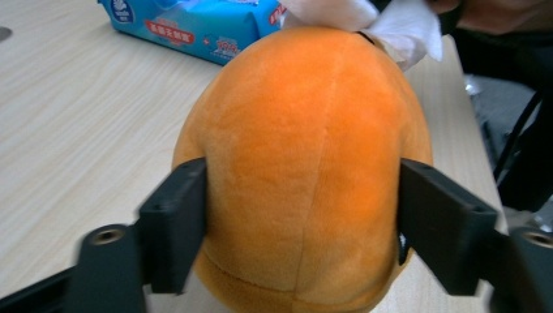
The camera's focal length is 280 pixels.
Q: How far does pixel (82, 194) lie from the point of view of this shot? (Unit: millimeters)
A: Around 185 mm
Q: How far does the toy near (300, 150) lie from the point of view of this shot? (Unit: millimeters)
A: Around 76 mm
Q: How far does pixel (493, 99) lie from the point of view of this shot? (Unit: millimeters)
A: Around 1414 mm
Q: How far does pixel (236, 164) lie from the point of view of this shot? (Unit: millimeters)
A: Around 80 mm
